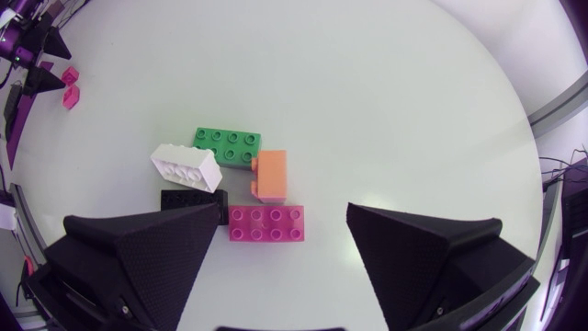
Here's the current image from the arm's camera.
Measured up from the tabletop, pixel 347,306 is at 0.0 centimeters.
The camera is 19.5 centimeters above the tabletop.
